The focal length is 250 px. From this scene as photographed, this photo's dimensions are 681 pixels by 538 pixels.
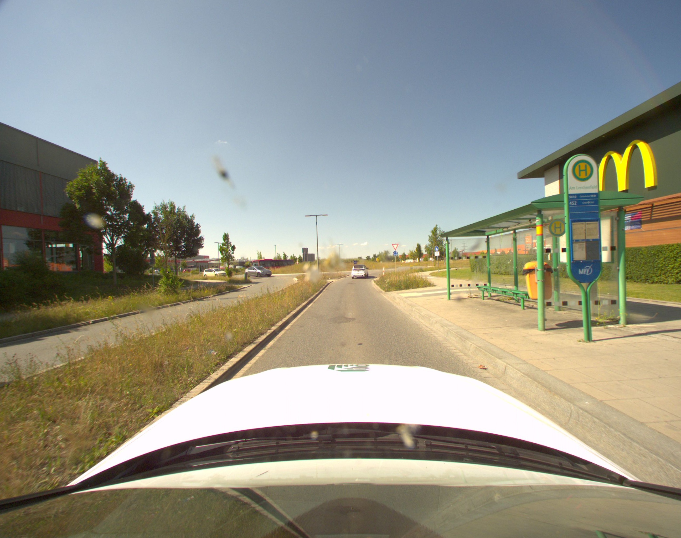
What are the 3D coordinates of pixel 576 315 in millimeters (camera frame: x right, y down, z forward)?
(5084, 1050, 5600)

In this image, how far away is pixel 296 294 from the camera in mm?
11641

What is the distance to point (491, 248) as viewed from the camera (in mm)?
9174

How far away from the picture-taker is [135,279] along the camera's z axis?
24.3 metres

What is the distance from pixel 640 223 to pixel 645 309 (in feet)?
49.2

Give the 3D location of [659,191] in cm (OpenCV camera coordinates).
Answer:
(1771, -424, 1435)

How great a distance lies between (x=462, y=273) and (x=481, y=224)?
18840 millimetres

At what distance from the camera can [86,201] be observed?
1727 centimetres

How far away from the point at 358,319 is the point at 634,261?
11.7 metres

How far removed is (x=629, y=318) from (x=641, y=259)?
302 inches

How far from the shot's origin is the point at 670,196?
13.1 metres

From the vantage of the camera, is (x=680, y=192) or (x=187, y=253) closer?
(x=680, y=192)

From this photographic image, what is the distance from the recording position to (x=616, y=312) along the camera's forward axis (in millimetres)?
5692

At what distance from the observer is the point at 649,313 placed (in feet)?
17.8

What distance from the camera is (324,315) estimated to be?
27.7ft

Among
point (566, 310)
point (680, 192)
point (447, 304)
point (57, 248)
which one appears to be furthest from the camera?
point (57, 248)

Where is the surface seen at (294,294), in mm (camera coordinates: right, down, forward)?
(-2360, 1237, 11954)

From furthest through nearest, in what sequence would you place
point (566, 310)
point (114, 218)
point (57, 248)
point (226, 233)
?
point (226, 233) > point (57, 248) > point (114, 218) > point (566, 310)

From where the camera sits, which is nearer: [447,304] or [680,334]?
[680,334]

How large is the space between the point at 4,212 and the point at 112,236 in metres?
6.77

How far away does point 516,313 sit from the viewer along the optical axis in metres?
6.29

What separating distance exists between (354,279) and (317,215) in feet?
27.1

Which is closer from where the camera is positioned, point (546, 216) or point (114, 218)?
point (546, 216)
